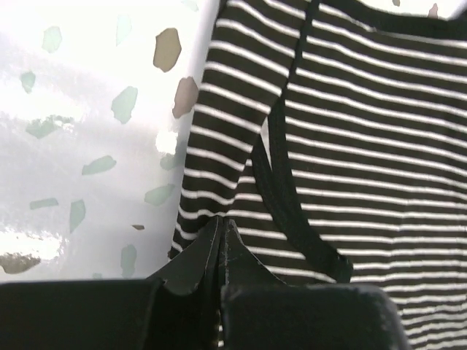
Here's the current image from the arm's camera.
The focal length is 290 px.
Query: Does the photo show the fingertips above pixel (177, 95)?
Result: no
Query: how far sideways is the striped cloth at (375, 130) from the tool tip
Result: 9.6 centimeters to the right
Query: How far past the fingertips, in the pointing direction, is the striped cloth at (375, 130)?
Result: 6.0 centimeters
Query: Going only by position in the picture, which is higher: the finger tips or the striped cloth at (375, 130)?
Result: the striped cloth at (375, 130)
